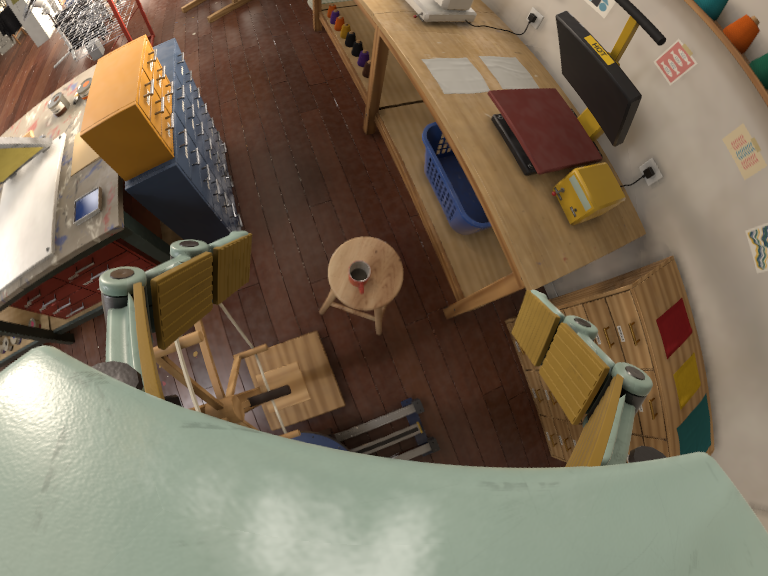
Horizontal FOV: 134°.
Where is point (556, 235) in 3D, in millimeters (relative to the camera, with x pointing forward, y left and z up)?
(899, -528, 161)

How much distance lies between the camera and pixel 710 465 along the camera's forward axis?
2.9cm

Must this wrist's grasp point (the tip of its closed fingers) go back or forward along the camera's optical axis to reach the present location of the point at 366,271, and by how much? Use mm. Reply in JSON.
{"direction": "forward", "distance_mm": 1026}

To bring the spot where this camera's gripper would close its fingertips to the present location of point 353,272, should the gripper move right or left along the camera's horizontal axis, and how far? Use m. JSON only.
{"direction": "left", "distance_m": 0.118}

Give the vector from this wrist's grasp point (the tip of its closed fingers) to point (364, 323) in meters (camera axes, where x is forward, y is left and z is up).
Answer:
(1.456, 0.101, -0.182)

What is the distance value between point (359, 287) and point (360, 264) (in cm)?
8.6

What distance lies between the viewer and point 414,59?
3.262 feet

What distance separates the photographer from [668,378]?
0.79m

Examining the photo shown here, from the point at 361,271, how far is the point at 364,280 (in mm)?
105

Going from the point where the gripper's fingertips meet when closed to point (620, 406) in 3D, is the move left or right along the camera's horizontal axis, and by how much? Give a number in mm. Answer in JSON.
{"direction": "right", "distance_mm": 78}

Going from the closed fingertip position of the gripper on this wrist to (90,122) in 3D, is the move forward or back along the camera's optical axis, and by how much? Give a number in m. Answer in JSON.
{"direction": "forward", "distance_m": 0.335}

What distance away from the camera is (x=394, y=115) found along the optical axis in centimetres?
172.5

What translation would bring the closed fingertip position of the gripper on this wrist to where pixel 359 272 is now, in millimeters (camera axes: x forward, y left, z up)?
(1038, 95, 57)

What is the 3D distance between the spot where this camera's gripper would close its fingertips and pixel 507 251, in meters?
0.86

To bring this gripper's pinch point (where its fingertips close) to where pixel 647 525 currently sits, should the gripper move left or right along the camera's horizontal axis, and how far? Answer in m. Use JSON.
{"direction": "right", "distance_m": 0.028}

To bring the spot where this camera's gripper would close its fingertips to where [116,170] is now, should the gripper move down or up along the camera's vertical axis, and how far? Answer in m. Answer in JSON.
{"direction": "up", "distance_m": 0.355}

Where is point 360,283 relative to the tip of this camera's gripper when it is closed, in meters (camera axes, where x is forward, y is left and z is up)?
(0.950, 0.085, 0.014)

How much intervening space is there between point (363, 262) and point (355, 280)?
0.241ft

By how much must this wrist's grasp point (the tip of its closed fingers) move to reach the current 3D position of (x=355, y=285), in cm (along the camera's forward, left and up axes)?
(100.7, 10.7, 0.7)

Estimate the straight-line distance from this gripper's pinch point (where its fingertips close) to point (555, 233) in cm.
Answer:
88.9
